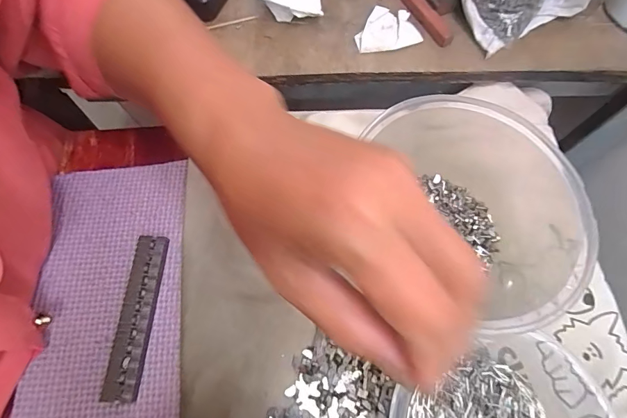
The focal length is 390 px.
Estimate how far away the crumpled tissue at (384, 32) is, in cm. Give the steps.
Edge pixels: (354, 37), (423, 37)
Actual span ≈ 5.8 cm
Apparent span = 423 − 354 = 69 px
Depth = focal length × actual span / apparent span = 390 × 5.8 / 69 = 32.8 cm
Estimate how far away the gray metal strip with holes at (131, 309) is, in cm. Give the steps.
Edge pixels: (157, 236), (116, 403)
Actual span ≈ 10.9 cm
Apparent span = √((157 − 116)² + (403 − 236)²) = 172 px
Depth = focal length × actual span / apparent span = 390 × 10.9 / 172 = 24.7 cm
